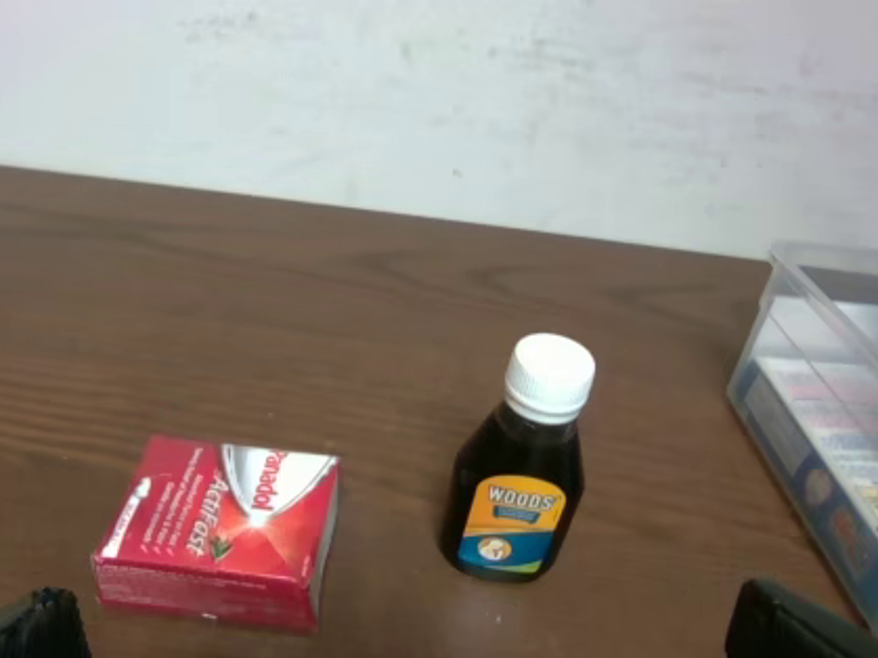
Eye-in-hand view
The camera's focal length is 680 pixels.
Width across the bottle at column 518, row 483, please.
4.5 cm
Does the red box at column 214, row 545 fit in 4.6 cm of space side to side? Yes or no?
no
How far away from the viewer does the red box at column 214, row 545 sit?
26.1 cm
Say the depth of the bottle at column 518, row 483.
26.2 cm
